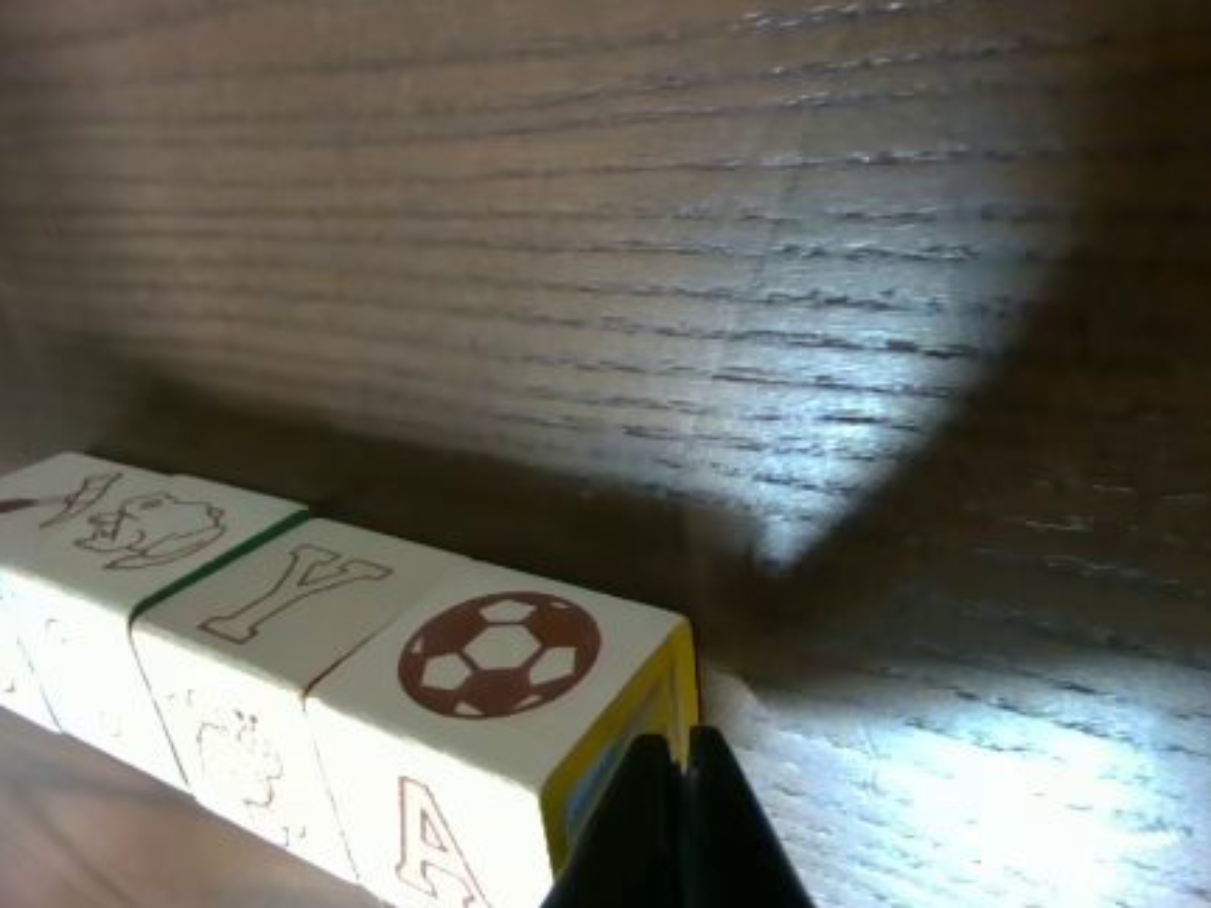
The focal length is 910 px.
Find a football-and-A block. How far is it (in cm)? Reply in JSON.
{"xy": [391, 696], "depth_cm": 9.2}
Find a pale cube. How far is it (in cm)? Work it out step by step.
Location: (166, 531)
Opposite edges: (67, 729), (179, 478)
Size in pixels = sqrt((179 - 67)**2 + (729 - 478)**2) = 275 px
Real size ~ 3.7 cm
Depth = focal length * real size / size in pixels = 910 * 3.7 / 275 = 12.2 cm
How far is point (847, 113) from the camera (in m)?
0.070
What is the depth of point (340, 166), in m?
0.098
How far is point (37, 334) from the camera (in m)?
0.146
